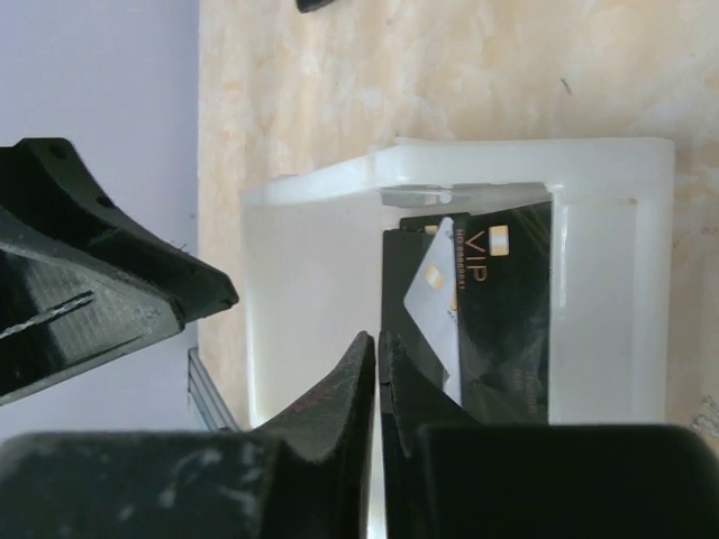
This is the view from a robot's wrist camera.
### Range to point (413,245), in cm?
23.0 centimeters

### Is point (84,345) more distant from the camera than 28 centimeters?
no

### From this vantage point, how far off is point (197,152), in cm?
69.7 centimeters

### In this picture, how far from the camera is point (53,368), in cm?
19.1 centimeters

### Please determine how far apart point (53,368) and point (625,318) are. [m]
0.199 meters

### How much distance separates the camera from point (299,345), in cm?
25.0 centimeters

